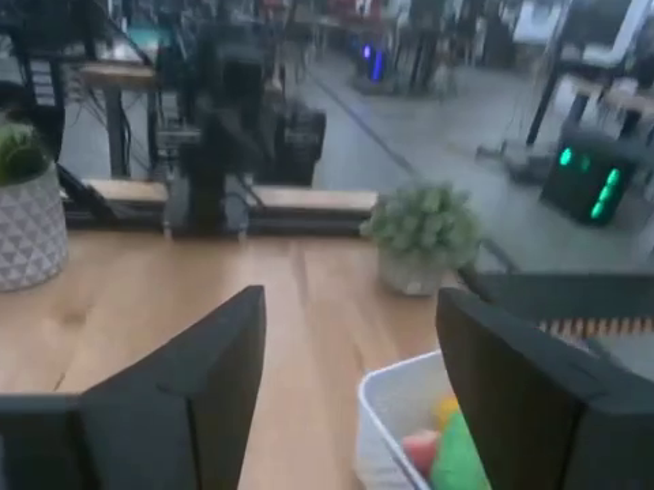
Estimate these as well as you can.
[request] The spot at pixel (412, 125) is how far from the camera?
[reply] approximately 4.84 meters
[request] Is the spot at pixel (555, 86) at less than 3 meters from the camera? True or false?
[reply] false
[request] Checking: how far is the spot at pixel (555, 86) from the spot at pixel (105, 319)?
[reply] approximately 4.38 meters
